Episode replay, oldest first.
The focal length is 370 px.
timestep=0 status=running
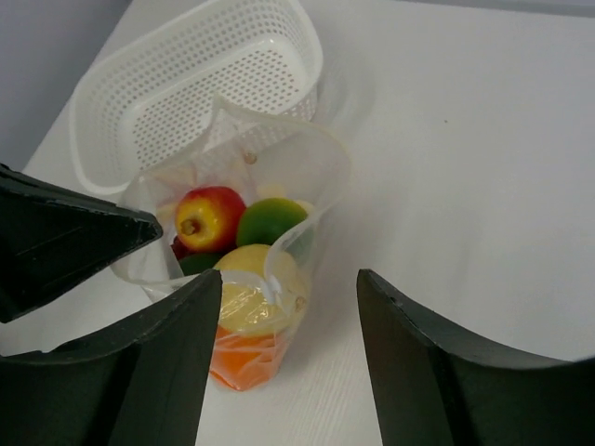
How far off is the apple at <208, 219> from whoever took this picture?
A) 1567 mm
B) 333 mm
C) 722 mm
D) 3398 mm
B)
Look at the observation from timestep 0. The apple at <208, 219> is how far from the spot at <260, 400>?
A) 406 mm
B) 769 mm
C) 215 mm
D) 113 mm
C)
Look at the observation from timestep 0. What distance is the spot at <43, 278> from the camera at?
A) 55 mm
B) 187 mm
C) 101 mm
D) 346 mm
B)
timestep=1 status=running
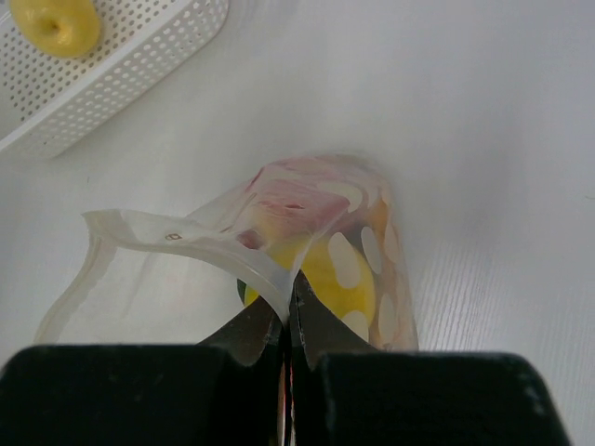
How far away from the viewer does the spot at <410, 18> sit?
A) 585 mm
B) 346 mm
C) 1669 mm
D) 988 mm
B)
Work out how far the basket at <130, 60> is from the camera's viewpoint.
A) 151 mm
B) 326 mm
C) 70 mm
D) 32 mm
B)
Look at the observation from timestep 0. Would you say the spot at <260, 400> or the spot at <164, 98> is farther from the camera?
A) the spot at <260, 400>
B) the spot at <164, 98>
B)
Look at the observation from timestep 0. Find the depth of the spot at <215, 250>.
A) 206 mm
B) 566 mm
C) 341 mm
C)
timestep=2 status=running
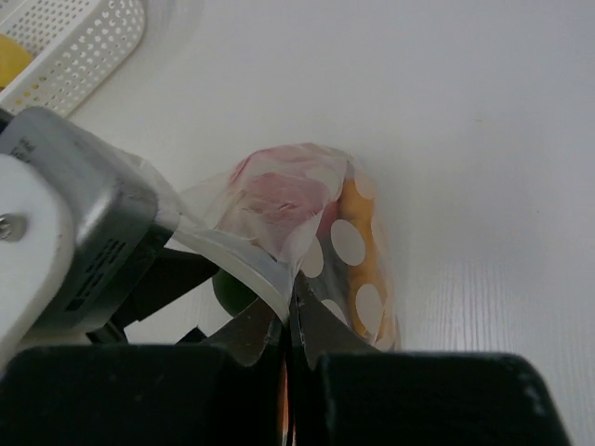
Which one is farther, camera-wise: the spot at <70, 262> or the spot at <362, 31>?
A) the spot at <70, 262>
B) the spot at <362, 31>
B)
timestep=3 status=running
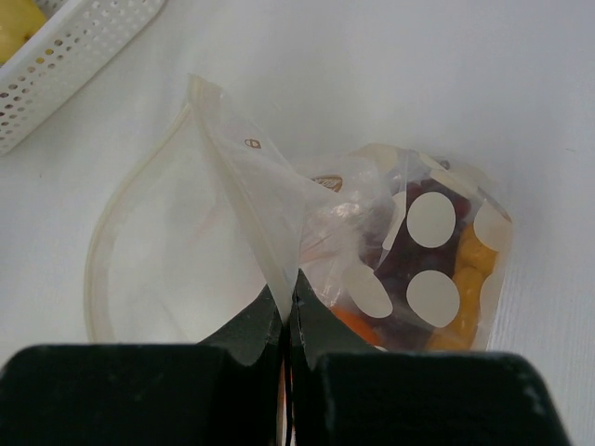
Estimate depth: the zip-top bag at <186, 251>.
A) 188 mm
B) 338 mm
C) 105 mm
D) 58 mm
B)
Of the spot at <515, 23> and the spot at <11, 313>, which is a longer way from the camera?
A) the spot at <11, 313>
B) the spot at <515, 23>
A)
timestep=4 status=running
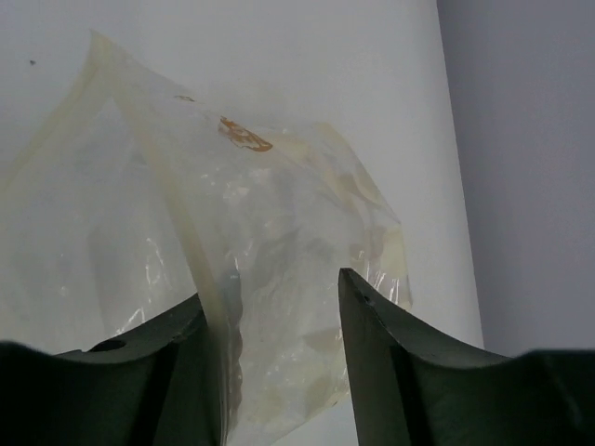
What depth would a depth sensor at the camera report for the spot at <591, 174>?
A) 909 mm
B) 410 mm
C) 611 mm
B)
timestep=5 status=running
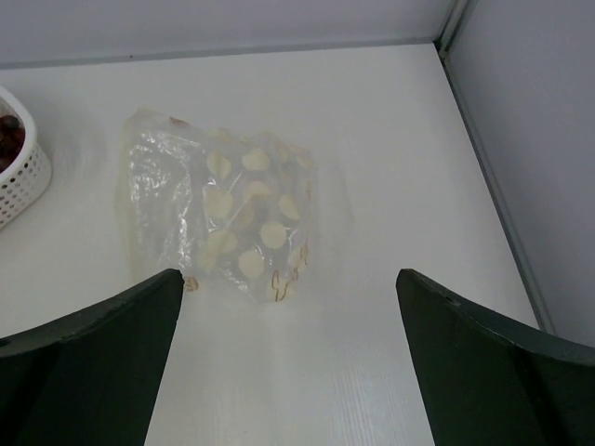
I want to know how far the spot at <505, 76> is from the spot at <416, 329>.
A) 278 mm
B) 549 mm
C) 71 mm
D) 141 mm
B)
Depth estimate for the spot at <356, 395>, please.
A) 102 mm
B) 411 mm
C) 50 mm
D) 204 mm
B)
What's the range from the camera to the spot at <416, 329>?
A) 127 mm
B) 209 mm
A)
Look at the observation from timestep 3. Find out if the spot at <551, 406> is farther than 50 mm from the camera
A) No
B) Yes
A)
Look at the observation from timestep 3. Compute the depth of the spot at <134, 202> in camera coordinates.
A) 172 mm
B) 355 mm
B)
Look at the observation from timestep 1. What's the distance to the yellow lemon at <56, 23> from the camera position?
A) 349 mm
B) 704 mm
A)
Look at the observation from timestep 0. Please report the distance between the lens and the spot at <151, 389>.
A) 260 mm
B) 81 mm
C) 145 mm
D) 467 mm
B)
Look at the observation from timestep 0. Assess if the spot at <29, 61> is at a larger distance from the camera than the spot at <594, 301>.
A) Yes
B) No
A)
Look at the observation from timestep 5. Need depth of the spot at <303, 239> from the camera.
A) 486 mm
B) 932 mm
A)
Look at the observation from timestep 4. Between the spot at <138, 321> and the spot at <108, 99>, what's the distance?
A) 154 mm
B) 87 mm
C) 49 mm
A)
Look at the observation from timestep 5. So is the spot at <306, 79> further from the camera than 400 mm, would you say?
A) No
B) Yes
B)
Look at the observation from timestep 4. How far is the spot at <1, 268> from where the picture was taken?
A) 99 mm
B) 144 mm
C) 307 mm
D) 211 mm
D)
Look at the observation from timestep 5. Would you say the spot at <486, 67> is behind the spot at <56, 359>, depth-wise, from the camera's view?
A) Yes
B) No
A)
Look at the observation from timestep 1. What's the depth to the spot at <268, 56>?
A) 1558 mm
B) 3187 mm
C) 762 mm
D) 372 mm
D)
